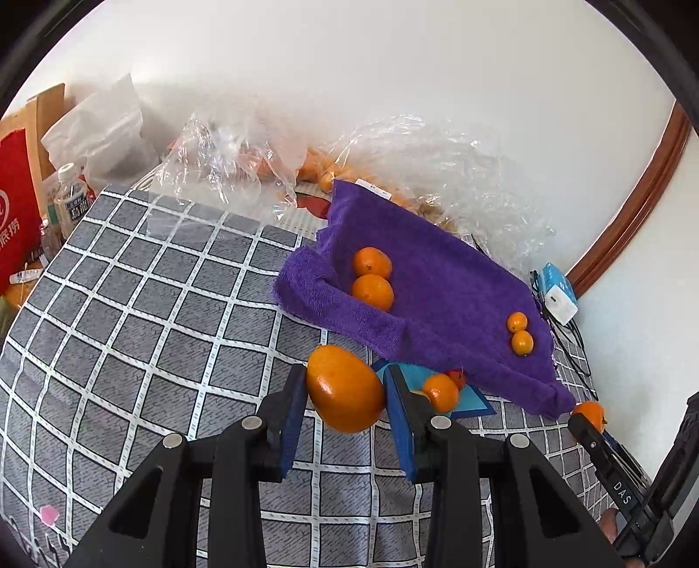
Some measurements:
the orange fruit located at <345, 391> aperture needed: 4 centimeters
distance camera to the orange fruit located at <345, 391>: 10 centimeters
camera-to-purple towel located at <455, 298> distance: 33 centimeters
